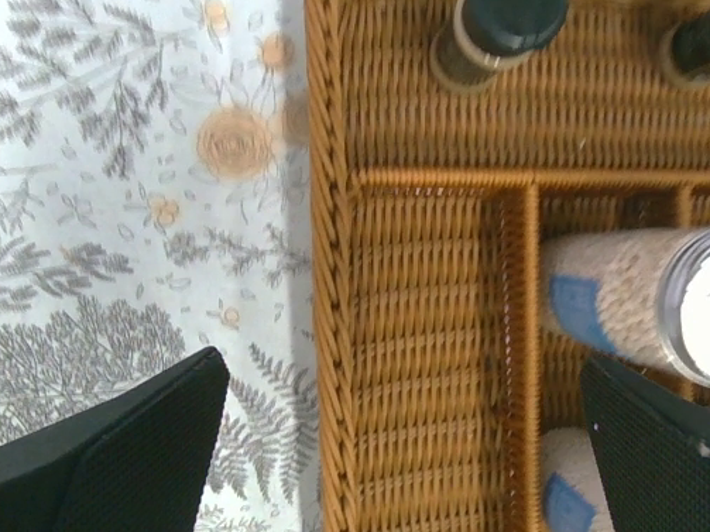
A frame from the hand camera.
Check the photo: how much farther is pixel 301,306 than pixel 51,433?
Answer: Around 0.246 m
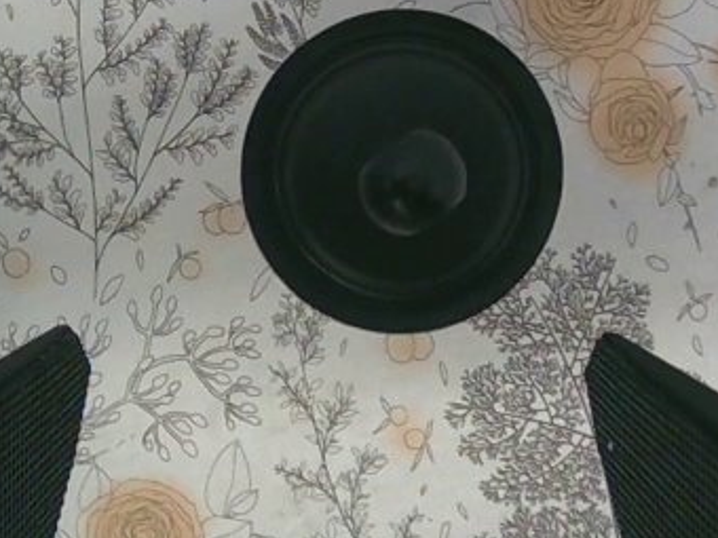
Check the photo: how much farther is pixel 290,129 than pixel 706,429?
Answer: Around 0.064 m
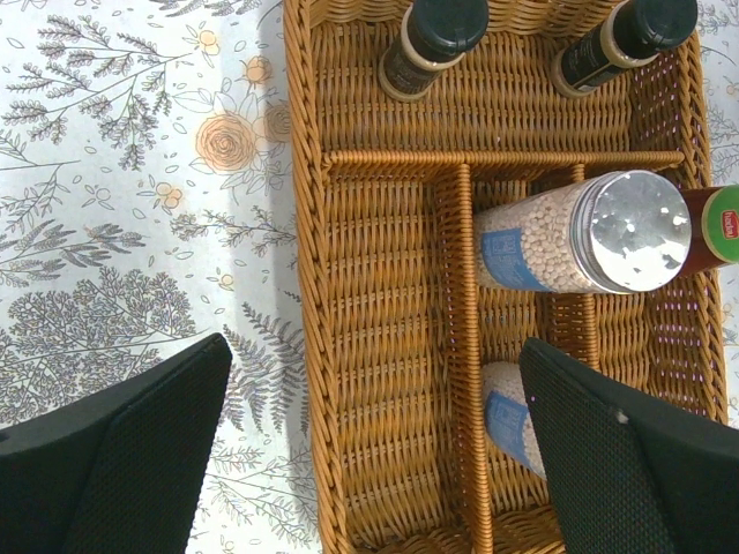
Check the photo: how much farther is pixel 248,285 than pixel 136,489?
Answer: Around 0.249 m
